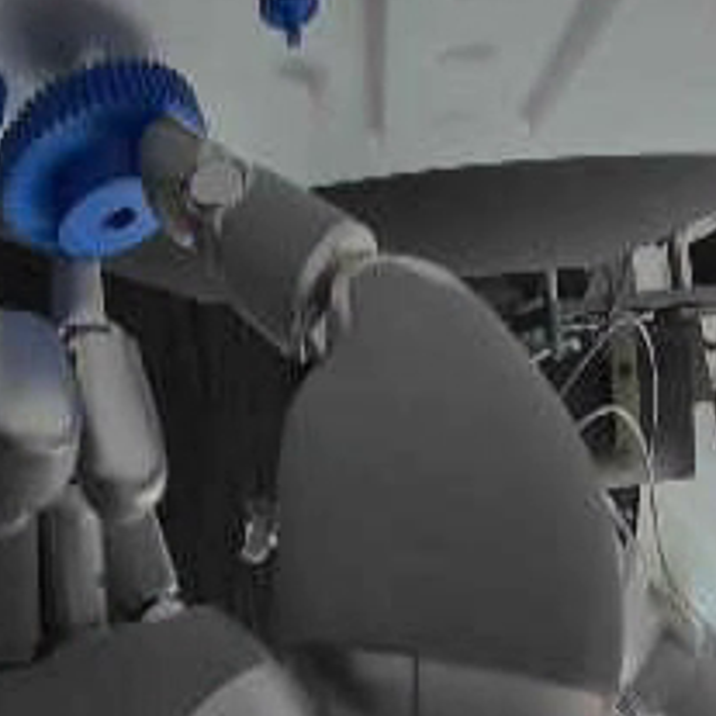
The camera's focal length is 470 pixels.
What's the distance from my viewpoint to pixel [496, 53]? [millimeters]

141 millimeters

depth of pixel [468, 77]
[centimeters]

15.5 centimeters

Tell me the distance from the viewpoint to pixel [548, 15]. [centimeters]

12.3 centimeters

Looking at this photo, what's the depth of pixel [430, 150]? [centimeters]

22.2 centimeters

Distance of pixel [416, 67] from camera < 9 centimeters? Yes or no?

no

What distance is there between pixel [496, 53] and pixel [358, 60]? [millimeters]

45 millimeters

